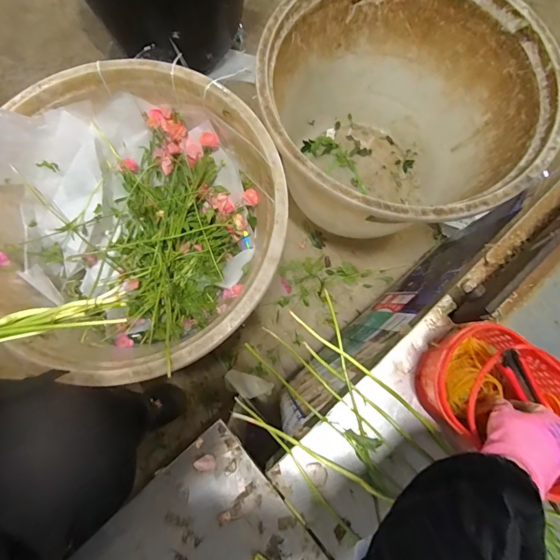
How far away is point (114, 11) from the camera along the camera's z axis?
103.2cm

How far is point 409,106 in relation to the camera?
4.537 ft

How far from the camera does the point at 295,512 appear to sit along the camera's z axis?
0.517 m

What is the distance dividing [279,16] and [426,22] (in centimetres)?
50.7

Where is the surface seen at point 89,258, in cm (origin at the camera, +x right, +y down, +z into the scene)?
(-54.1, -6.3, 102.6)

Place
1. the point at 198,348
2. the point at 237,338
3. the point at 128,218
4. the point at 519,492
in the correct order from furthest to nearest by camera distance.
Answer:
1. the point at 237,338
2. the point at 128,218
3. the point at 198,348
4. the point at 519,492

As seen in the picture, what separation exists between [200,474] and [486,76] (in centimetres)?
129.4

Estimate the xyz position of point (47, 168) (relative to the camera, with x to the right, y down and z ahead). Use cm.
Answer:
(-60.2, -29.0, 91.2)

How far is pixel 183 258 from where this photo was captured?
1081mm

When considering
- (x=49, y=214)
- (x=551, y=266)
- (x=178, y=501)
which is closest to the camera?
(x=178, y=501)

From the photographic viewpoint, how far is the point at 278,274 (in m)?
1.374

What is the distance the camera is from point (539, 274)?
0.578 metres

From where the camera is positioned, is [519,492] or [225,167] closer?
[519,492]

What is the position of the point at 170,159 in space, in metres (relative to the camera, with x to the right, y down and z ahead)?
(-0.304, -0.335, 0.998)

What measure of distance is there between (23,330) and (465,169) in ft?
4.073

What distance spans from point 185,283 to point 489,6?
112.9cm

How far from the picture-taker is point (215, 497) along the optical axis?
503mm

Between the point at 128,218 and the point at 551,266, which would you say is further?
the point at 128,218

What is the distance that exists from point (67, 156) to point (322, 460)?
0.922m

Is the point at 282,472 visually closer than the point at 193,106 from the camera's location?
Yes

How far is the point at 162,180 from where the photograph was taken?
106.4 cm

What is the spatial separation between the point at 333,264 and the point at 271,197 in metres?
0.593

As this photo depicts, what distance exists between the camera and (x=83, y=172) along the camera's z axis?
963 mm
